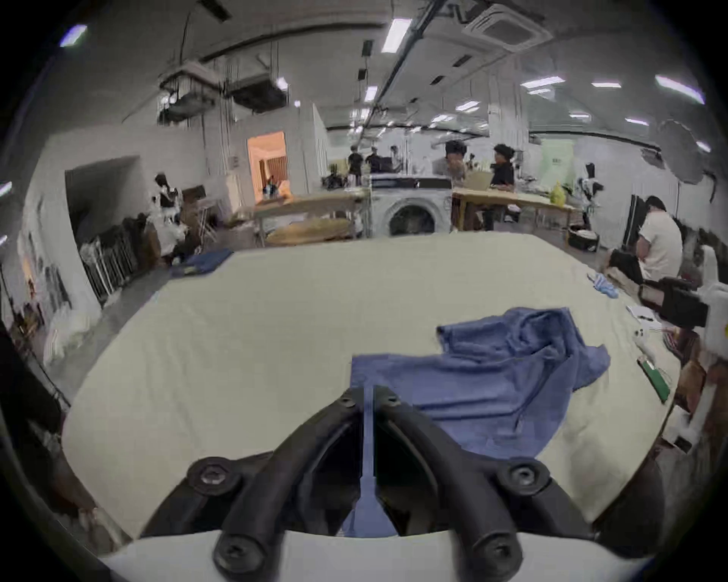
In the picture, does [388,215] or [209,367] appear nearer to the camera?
[209,367]

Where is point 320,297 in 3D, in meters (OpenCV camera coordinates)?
(-0.117, 0.016, 0.566)

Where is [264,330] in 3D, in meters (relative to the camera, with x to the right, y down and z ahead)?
(-0.227, 0.087, 0.452)

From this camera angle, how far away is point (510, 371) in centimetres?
29.8

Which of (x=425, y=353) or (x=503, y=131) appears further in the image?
(x=503, y=131)

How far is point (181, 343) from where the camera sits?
39.8cm

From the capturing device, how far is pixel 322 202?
1.376 meters

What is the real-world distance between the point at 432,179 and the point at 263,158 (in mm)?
5755

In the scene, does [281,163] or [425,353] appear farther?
[281,163]

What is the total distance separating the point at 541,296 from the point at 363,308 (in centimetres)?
52.8

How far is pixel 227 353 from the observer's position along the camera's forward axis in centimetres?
38.5

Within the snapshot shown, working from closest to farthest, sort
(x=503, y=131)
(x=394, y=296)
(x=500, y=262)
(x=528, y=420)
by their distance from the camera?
(x=528, y=420)
(x=394, y=296)
(x=500, y=262)
(x=503, y=131)

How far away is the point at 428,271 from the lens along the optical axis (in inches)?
26.41

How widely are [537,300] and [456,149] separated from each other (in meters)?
2.014

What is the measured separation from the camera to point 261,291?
60.9cm

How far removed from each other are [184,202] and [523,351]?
5590 millimetres

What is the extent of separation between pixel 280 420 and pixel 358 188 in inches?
65.42

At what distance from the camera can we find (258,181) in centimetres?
526.4

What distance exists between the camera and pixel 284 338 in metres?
0.429

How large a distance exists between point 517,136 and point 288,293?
24.091ft

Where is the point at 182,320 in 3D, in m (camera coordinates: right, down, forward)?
(-0.527, 0.084, 0.477)

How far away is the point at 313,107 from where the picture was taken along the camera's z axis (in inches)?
172.32

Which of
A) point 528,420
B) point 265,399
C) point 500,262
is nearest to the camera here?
point 528,420
